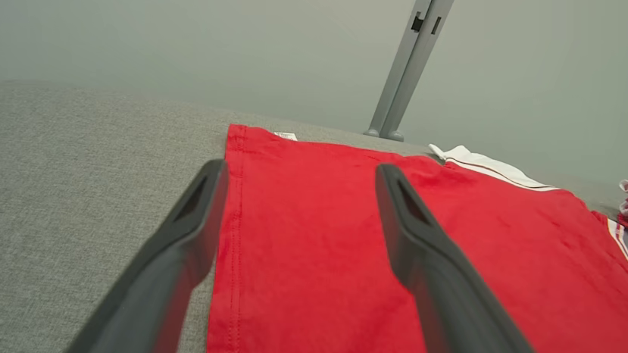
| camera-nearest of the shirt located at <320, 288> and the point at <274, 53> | shirt located at <320, 288> |
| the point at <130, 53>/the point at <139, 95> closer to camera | point at <139, 95> |
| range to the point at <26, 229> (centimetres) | 21.9 |
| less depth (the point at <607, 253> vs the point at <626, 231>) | point at <607, 253> |
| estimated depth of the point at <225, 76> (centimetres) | 65.4 |
